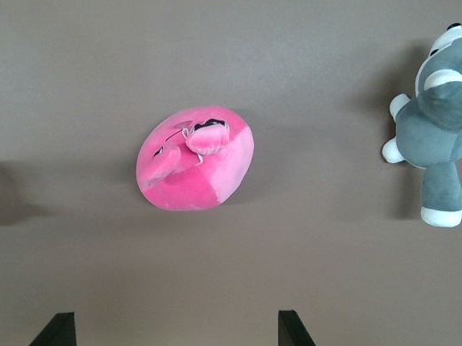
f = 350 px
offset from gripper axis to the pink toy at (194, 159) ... Right: 0.7 cm / up: 6.9 cm
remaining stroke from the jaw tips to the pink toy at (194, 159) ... 28.5 cm
